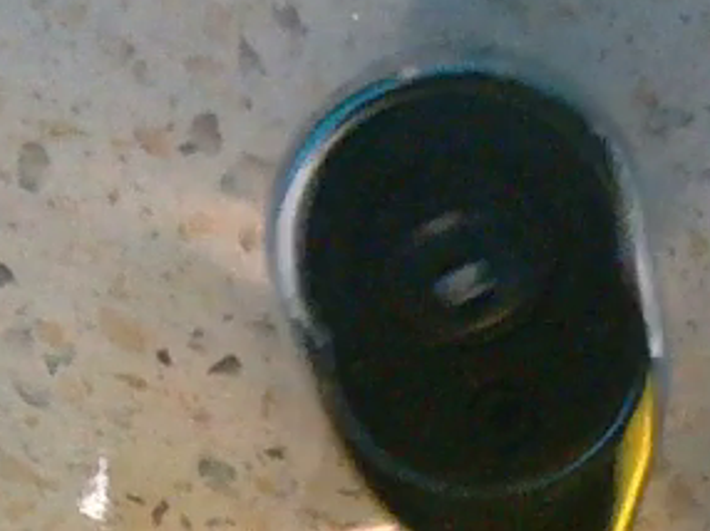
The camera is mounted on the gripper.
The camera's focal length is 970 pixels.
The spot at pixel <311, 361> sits 85 mm from the camera.
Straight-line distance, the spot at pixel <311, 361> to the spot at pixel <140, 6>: 33 mm.
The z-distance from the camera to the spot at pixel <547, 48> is 76 mm.
